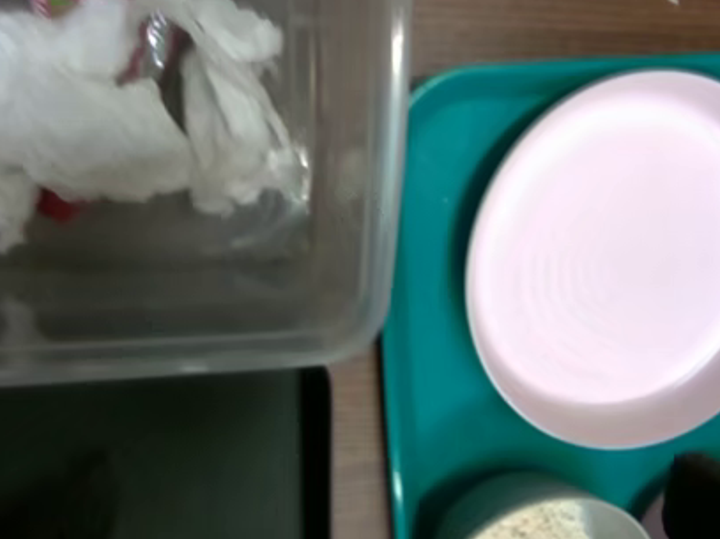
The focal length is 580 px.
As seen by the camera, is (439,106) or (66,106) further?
(439,106)

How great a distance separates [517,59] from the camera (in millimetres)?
262

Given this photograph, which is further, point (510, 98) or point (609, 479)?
point (609, 479)

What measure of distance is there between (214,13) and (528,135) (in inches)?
5.24

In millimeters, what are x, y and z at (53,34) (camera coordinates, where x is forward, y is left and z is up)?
(191, 99, 76)

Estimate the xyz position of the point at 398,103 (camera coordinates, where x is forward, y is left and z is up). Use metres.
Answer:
(0.153, -0.011, 0.044)

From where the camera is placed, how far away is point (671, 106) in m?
0.265

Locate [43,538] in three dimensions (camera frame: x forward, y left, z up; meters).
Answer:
(0.079, 0.042, -0.036)

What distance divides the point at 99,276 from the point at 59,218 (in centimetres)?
3.1

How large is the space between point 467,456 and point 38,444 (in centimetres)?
20.4

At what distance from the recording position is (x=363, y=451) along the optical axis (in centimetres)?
29.2

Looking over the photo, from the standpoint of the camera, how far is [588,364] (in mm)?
293

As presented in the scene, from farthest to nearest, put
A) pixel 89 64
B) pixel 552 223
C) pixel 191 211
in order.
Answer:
pixel 552 223 > pixel 191 211 > pixel 89 64

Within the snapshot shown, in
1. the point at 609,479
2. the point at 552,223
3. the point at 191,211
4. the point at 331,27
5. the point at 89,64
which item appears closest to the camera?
the point at 89,64

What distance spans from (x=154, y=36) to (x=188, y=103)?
0.025 metres

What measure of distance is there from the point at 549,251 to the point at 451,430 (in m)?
0.103

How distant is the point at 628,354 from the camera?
0.296 metres

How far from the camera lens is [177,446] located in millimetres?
273

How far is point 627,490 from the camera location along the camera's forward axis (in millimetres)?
320

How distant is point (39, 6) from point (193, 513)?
0.225 meters

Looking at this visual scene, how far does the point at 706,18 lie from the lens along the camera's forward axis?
10.72 inches

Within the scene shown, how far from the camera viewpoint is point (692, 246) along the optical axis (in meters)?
0.289

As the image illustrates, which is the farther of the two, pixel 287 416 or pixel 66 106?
pixel 287 416
